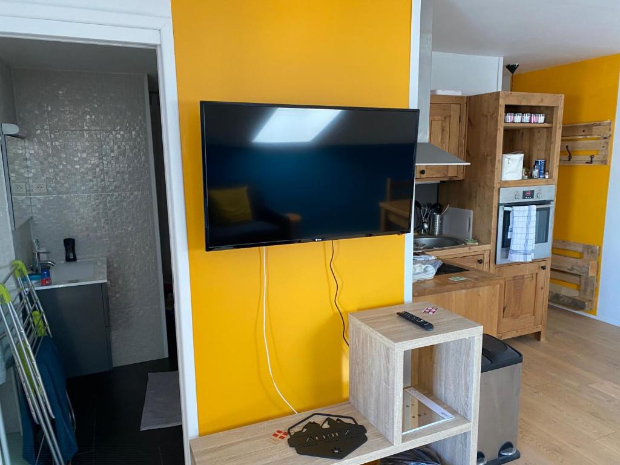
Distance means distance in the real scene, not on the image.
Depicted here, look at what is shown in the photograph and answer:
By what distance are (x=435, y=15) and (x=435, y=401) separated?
7.58 ft

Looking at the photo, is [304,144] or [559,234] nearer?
[304,144]

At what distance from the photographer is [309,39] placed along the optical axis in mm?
1757

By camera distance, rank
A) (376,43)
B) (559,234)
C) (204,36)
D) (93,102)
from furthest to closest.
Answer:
(559,234)
(93,102)
(376,43)
(204,36)

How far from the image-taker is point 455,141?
12.2 ft

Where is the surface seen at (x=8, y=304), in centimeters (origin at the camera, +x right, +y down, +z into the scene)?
(-138, 33, 203)

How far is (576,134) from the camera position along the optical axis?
4.28 metres

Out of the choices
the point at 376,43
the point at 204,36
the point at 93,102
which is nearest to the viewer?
the point at 204,36

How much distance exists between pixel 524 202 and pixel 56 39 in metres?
3.45

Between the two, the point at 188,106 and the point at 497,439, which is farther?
the point at 497,439

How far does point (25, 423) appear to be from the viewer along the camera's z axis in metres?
2.13

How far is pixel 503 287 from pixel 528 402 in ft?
3.26

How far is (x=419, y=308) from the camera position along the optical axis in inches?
79.6

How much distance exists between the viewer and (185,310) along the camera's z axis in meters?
1.71

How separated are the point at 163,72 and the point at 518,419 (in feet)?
8.28

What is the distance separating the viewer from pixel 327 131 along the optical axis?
1.63 m

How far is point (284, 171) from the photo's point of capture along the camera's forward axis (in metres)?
1.59

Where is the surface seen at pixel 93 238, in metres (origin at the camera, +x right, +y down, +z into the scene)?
(-1.59, 0.05, 3.25)

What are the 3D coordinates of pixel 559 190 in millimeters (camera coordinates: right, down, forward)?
(2528, -427, 4496)

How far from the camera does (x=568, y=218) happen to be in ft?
14.5

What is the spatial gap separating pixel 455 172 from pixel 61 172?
3.02 metres

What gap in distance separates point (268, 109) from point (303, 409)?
51.9 inches
